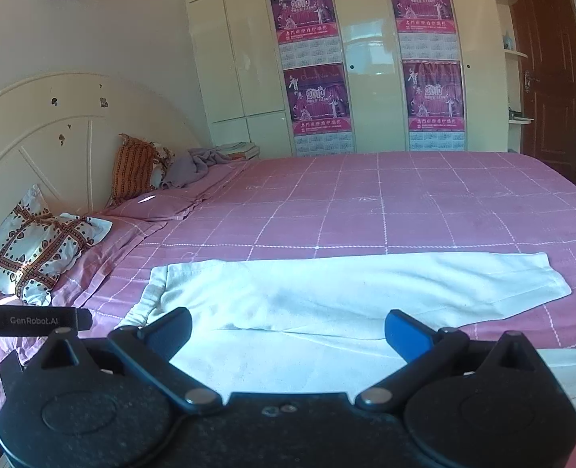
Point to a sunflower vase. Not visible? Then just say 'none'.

none

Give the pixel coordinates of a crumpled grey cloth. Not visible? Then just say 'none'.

195,165

